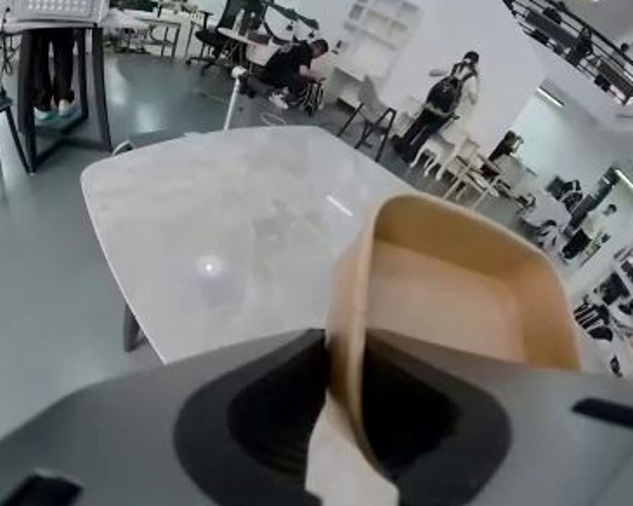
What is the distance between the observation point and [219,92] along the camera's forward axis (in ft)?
7.858

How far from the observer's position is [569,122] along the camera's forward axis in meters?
3.690

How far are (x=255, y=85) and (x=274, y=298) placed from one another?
61.9cm

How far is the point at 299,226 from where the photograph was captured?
1.322ft

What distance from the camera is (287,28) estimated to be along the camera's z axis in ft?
8.521

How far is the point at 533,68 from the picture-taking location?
7.399ft

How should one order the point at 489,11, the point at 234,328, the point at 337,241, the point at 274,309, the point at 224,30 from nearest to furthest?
the point at 234,328
the point at 274,309
the point at 337,241
the point at 224,30
the point at 489,11

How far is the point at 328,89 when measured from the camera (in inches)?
131.39

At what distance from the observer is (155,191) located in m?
0.328

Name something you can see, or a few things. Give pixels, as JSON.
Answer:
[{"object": "container", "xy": [469, 298]}]

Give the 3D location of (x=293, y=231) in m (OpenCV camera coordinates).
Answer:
(-0.034, -0.032, 0.391)

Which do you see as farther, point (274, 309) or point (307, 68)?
point (307, 68)

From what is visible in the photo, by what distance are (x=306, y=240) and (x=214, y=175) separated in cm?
18.4

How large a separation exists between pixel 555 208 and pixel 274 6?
17.153 feet

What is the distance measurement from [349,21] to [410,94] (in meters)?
1.445

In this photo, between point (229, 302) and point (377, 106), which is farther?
point (377, 106)

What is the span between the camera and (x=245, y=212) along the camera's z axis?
0.375 metres

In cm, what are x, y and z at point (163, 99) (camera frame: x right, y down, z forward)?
(-138.7, -130.6, 190.0)
